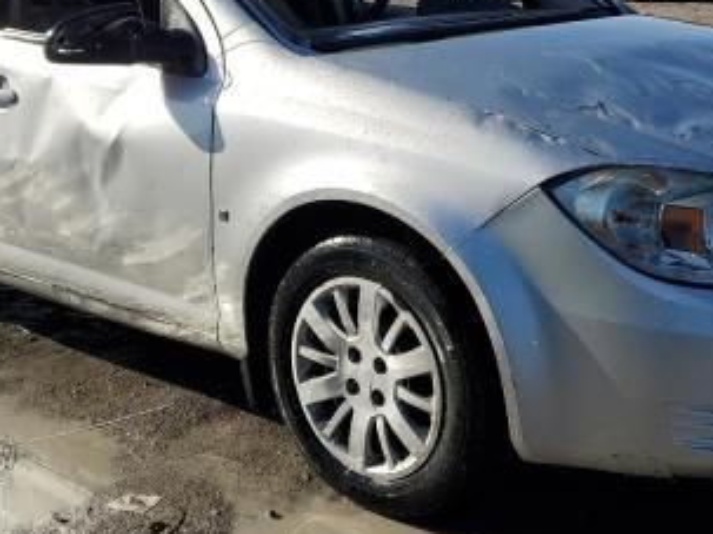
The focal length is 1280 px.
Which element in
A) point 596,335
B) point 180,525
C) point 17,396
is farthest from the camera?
point 17,396

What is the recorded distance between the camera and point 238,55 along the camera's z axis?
3.49 meters

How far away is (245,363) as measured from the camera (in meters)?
3.59

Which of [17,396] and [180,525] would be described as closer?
[180,525]

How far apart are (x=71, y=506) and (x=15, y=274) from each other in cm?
106

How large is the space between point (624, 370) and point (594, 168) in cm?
46

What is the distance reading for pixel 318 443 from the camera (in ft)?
11.2

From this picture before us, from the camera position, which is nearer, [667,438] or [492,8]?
[667,438]

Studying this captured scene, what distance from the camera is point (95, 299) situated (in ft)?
13.0

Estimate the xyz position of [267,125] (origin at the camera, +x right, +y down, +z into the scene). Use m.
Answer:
(-0.23, -0.37, 3.35)

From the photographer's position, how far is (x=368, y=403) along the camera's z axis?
3.28 m

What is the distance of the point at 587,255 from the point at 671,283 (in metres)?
0.19

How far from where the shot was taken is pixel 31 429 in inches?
158

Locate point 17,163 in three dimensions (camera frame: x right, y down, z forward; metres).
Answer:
(-1.07, -0.33, 4.06)

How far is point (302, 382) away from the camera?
341 centimetres

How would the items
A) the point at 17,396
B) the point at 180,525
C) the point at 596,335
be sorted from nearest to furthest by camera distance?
1. the point at 596,335
2. the point at 180,525
3. the point at 17,396

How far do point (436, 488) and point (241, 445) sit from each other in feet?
2.90

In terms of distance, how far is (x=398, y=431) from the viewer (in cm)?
320

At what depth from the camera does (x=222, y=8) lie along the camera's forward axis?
3.60 m

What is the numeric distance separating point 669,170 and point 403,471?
1.00 meters

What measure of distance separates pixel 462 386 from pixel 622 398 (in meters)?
0.39

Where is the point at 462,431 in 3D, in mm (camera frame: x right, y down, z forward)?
(251, 388, 3033)
